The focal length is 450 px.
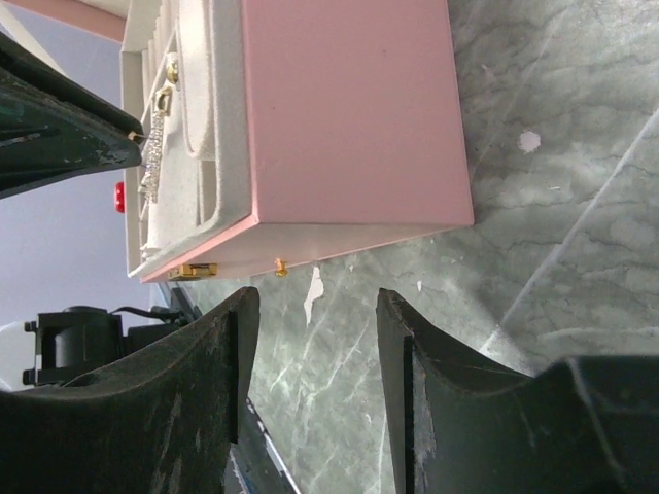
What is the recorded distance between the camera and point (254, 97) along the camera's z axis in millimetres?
115

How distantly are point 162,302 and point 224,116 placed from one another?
1.946 ft

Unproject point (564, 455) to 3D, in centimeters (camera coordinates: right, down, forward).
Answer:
(1.9, 1.7, 3.6)

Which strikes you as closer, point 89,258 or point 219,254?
point 219,254

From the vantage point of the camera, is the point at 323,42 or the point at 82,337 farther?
the point at 82,337

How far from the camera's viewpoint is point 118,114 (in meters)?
0.204

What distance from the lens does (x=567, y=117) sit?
4.80 inches

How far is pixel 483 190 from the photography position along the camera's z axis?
0.148 m

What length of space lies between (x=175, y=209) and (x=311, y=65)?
0.100m

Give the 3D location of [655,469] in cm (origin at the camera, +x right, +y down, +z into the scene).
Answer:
(2.2, 1.5, 2.9)

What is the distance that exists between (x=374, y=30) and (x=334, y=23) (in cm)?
1.5

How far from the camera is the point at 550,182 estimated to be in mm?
127

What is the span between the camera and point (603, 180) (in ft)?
0.373

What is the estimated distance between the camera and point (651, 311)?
105 mm

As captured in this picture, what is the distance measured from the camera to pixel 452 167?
148 millimetres

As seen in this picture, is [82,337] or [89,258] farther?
[89,258]

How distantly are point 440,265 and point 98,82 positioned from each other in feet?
2.035
